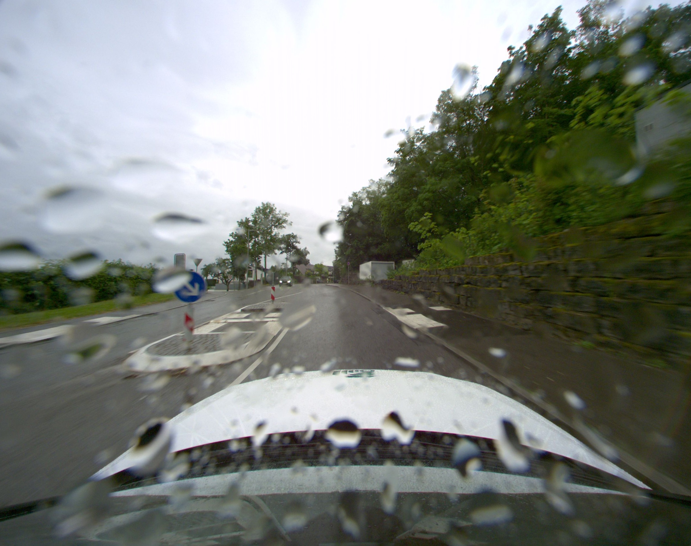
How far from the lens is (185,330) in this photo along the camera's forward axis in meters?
4.75

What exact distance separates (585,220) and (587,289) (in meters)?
1.78

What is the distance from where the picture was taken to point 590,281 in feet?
16.5

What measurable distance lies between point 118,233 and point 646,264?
8712 mm

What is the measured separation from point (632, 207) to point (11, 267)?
2129 centimetres

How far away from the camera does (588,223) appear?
555 cm

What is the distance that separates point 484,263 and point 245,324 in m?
7.69

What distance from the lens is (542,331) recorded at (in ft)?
18.6

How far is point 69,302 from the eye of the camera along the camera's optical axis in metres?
14.1

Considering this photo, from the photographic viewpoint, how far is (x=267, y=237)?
4622 cm

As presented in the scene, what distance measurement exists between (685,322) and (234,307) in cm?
708

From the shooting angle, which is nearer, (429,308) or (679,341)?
(679,341)

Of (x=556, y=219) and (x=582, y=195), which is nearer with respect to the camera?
(x=582, y=195)

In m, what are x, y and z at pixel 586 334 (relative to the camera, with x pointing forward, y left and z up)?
(4.91, -4.48, -1.19)

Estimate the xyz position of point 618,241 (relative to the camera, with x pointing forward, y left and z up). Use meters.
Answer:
(4.75, -4.92, 0.54)

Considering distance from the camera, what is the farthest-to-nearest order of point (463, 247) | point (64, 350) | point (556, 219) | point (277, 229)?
1. point (277, 229)
2. point (463, 247)
3. point (556, 219)
4. point (64, 350)

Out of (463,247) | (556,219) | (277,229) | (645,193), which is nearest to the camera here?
(645,193)

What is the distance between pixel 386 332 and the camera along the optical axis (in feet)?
21.0

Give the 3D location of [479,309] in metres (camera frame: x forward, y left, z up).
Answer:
(8.25, -4.12, -1.20)

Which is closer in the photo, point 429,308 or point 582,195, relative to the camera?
point 582,195

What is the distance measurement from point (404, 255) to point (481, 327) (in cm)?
3156

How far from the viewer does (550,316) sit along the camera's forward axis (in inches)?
229

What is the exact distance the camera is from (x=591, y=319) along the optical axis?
490 centimetres
